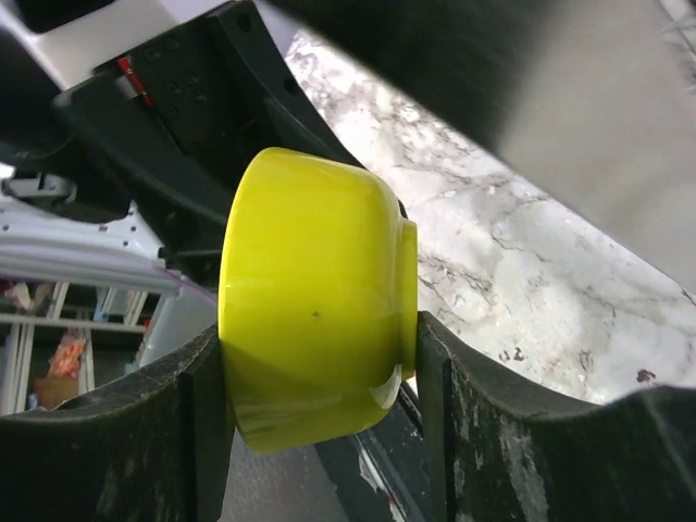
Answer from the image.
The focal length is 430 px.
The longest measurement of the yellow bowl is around 3.5 inches.
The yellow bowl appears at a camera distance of 4.5 inches.
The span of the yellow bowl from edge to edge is 2.3 inches.
